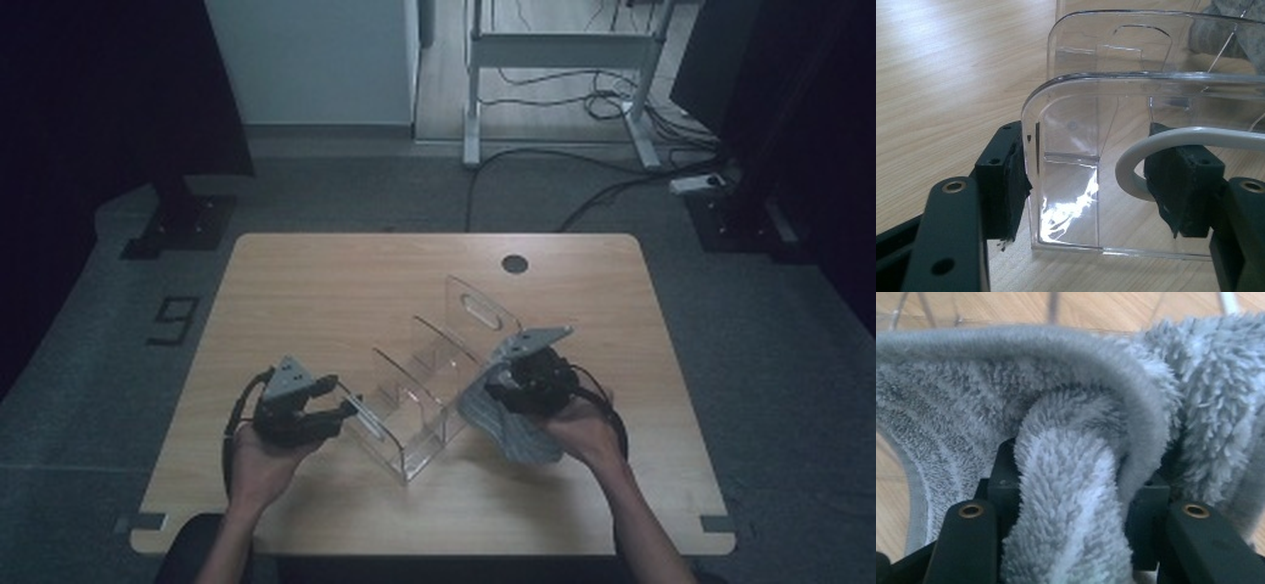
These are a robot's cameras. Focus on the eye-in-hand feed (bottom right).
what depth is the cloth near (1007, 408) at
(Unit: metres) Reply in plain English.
From the lens, the cloth near (1007, 408) is about 0.092m away.
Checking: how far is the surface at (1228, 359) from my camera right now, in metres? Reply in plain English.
Looking through the camera, the surface at (1228, 359) is about 0.083m away.
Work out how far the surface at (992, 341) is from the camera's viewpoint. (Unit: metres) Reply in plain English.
The surface at (992, 341) lies at roughly 0.080m from the camera.
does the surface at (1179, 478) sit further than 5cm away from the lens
yes
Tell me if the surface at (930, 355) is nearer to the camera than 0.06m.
no
